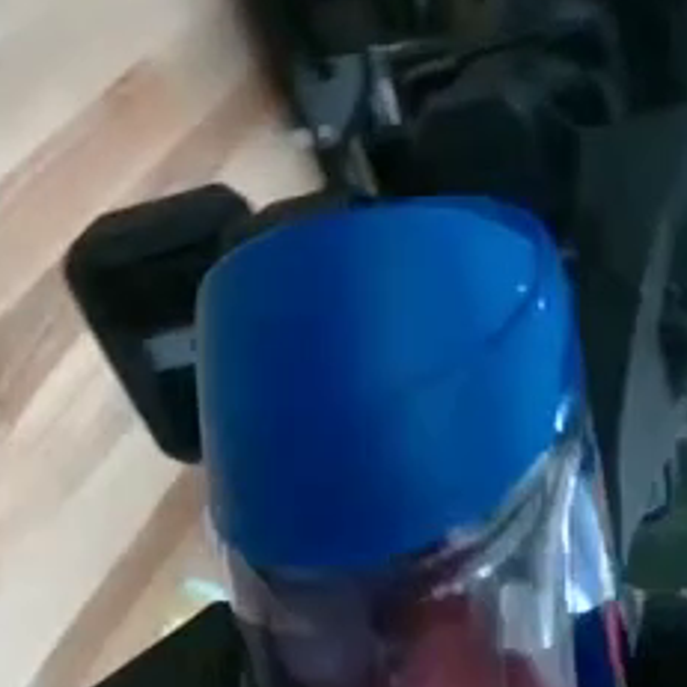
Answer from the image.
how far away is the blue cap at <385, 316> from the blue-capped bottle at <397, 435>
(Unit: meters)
0.011 m
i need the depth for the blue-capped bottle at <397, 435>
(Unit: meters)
0.086 m
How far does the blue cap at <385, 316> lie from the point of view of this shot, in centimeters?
8.8 cm
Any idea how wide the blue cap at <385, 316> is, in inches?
1.4 in
